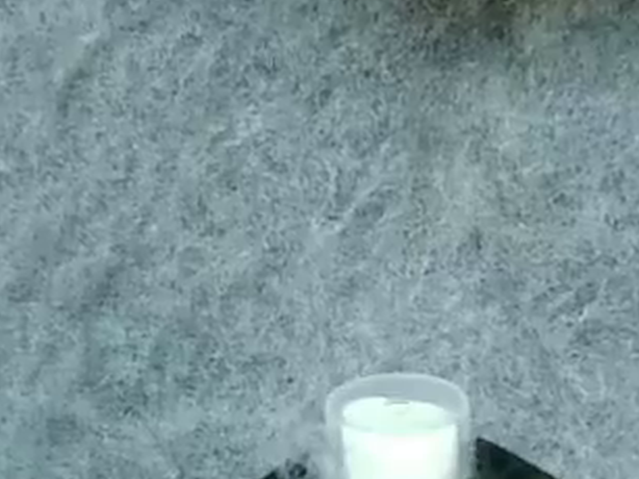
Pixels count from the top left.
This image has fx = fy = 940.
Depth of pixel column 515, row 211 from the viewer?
It's 6.9 inches away.

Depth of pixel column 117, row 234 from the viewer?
It's 7.4 inches away.

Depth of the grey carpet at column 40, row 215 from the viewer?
It's 7.5 inches away.

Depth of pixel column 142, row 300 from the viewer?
It's 7.4 inches away.

